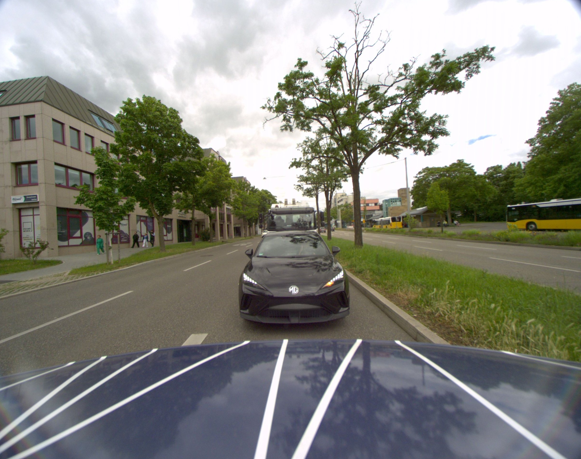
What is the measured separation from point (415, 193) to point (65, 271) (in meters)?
51.6

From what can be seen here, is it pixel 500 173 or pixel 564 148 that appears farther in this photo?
pixel 500 173

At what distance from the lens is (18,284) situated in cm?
846

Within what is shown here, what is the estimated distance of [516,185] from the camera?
1037 inches

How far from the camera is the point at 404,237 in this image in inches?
1112

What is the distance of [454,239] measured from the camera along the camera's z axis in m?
20.2

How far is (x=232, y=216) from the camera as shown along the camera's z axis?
147 feet

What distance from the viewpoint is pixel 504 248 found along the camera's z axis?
14.1 metres

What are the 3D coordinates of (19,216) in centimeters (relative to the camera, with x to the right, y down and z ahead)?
(-1980, -98, 1547)

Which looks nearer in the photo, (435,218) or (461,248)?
(461,248)

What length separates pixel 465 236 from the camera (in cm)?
1948

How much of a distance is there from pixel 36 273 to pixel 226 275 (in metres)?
10.2

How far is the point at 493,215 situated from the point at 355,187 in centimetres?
6072

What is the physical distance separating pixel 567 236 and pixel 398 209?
56577mm

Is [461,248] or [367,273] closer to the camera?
[367,273]

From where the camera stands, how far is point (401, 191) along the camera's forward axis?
66.8m

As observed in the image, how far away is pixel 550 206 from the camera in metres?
20.8

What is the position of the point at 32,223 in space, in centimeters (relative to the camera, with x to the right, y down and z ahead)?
(-1887, -43, 1551)

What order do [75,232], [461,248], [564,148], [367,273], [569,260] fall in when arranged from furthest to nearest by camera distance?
1. [564,148]
2. [75,232]
3. [461,248]
4. [569,260]
5. [367,273]

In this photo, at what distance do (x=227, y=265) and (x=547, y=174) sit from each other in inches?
1420

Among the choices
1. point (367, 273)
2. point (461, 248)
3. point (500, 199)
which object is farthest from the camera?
point (500, 199)

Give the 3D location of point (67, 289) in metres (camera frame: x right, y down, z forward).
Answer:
(-7.17, 1.93, 6.84)

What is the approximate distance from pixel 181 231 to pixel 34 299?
97.7 feet
